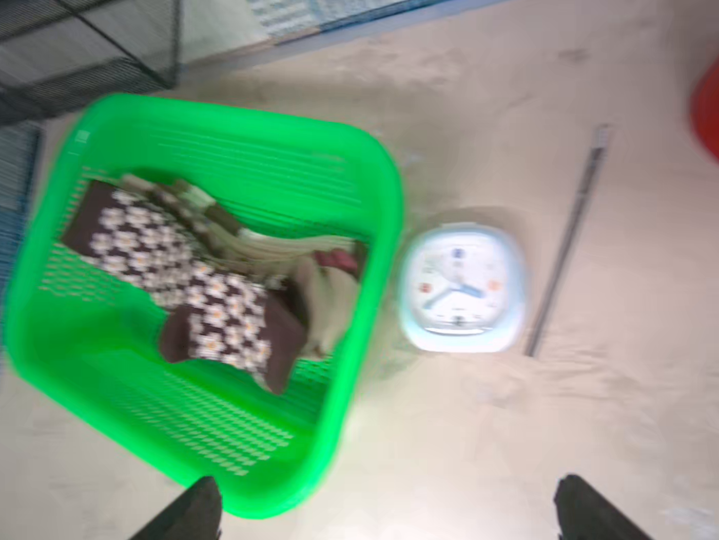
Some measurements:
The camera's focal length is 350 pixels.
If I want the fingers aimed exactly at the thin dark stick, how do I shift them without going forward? 6 in right, 0 in up
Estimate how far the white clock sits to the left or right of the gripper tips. 2 in right
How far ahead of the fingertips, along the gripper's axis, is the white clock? 7 in
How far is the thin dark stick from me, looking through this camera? 11 in
